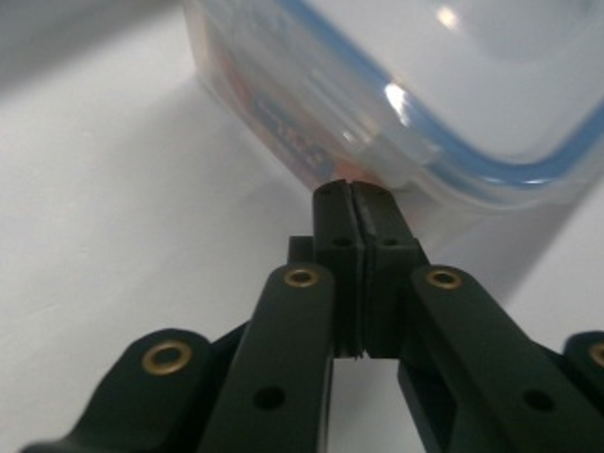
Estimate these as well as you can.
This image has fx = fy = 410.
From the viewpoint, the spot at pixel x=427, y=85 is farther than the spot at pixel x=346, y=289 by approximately 8.5 cm.
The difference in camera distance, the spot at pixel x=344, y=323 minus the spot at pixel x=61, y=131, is -5.9 cm.
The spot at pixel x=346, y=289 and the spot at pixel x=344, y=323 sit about 0.7 cm from each other.
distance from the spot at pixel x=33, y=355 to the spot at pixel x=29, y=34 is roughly 11.9 cm
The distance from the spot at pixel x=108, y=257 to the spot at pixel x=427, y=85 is 13.7 cm.
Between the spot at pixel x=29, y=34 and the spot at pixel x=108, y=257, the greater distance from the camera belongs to the spot at pixel x=29, y=34.
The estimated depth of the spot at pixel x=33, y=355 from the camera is 11.5 cm.
